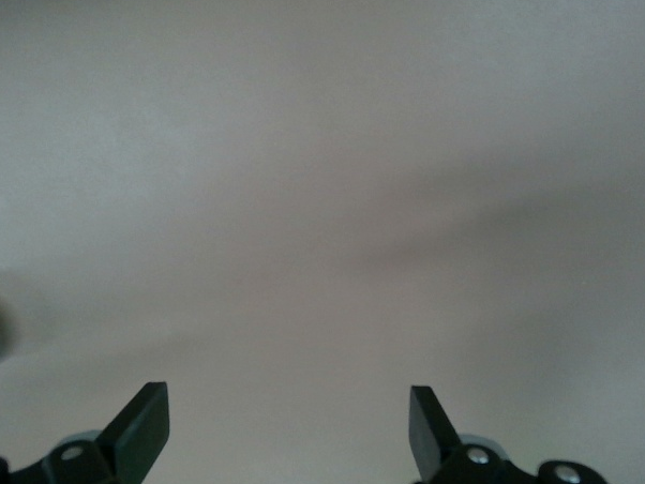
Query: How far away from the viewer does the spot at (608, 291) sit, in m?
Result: 0.549 metres
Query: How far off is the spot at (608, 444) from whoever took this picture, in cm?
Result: 60.8 centimetres
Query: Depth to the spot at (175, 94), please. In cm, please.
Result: 48.2 centimetres
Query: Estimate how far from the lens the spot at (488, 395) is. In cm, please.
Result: 58.4 centimetres
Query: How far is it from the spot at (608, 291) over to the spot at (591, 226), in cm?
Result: 9.6 centimetres
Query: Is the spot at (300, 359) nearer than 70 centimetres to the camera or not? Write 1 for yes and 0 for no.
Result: 1
